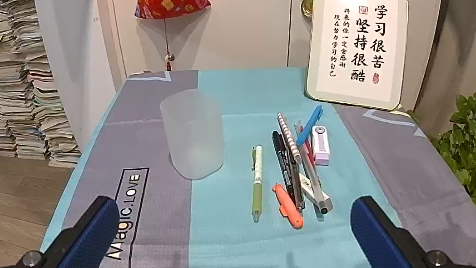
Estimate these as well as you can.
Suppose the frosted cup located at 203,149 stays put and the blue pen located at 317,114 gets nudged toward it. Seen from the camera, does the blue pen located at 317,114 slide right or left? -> Left.
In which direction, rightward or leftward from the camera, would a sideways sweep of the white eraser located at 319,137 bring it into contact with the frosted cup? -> Leftward.
